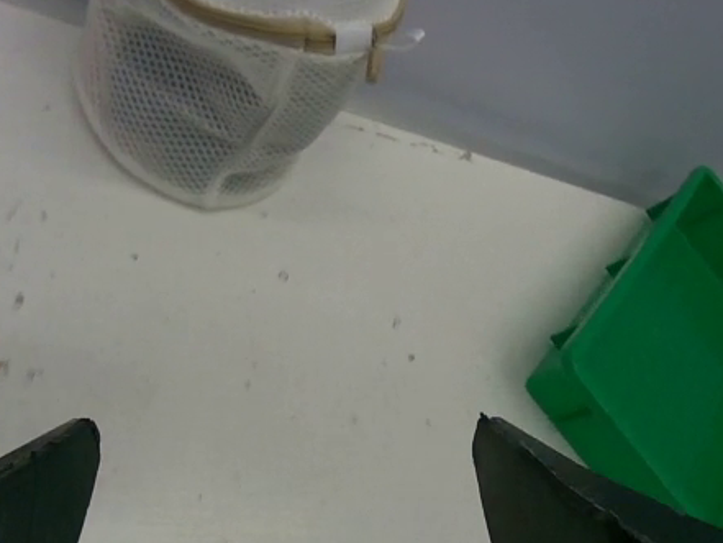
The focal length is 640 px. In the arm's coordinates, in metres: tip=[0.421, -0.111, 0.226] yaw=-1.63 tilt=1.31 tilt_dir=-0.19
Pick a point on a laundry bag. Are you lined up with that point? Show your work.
Laundry bag: pixel (230, 36)
Where the gripper would land if lowered vertically: (119, 536)
Error right in the picture ≈ -0.002 m
Error up in the picture ≈ 0.209 m
Picture right, in the arm's axes = (cos(yaw), sin(yaw)) = (cos(-1.63), sin(-1.63)) = (-0.059, -0.998)
Picture up, in the arm's axes = (-sin(yaw), cos(yaw)) = (0.998, -0.059)
Move = error right × picture right + error up × picture up = -0.002 × (-0.059, -0.998) + 0.209 × (0.998, -0.059) = (0.209, -0.010) m
Target = tip + move = (0.421, -0.111) + (0.209, -0.010) = (0.630, -0.121) m
Length of the move = √(0.209² + (-0.010)²) = 0.209 m
Lined up (within 0.02 m)? 0.209 ≥ 0.02, so no
